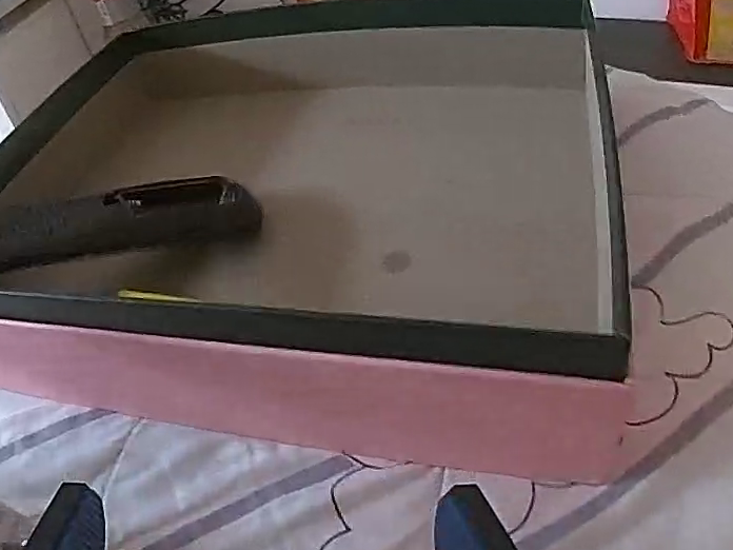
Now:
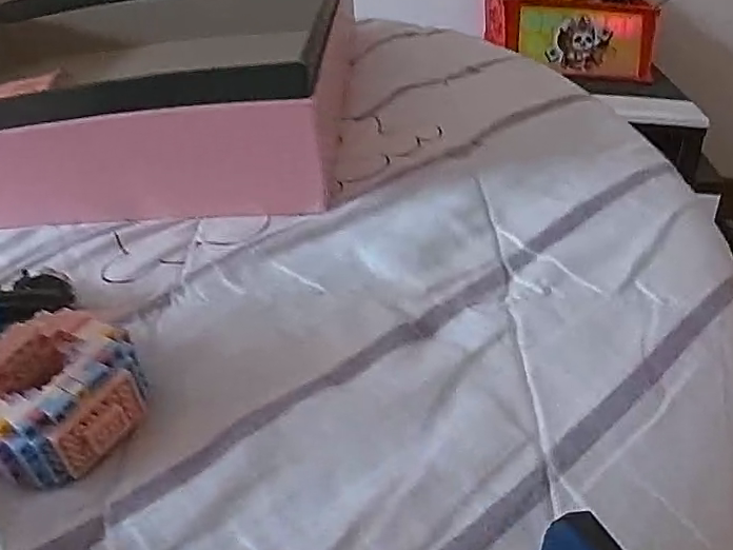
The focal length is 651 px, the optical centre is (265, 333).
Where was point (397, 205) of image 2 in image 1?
[691, 492]
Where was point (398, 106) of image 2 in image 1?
[679, 270]
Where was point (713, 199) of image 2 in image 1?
out of view
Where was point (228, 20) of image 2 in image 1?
[439, 66]
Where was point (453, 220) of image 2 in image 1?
out of view
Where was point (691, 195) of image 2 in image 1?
out of view
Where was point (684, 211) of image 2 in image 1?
out of view
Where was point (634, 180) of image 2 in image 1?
out of view
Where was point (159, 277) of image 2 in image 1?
out of view
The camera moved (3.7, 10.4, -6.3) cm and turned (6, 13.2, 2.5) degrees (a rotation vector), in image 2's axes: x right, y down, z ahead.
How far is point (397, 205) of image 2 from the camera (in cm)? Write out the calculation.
In image 1: (691, 492)
Lens distortion: too large to triangulate
Depth by eye ≈ 23.3 cm
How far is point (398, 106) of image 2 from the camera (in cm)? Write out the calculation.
In image 1: (679, 270)
Lens distortion: too large to triangulate
Depth by eye ≈ 30.0 cm
